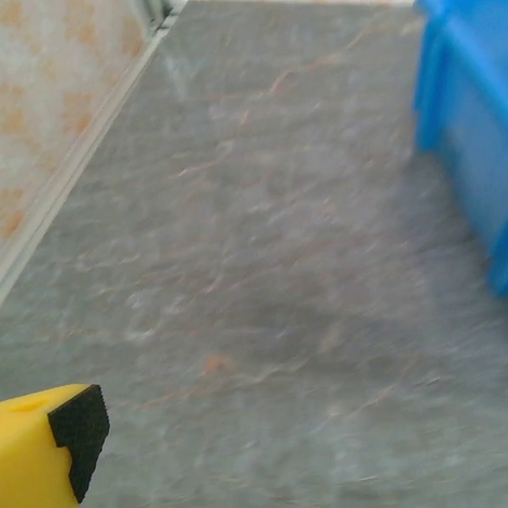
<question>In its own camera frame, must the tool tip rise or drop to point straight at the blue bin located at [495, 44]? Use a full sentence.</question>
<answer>Aiming the end effector at the blue bin requires, in the camera image, a move up.</answer>
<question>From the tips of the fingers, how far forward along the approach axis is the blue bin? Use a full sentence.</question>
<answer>The fingertips would draw even with the blue bin after a forward move of 27.1 centimetres.</answer>
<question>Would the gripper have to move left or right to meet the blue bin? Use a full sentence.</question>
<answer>With respect to the fingers, the blue bin is located on the right.</answer>
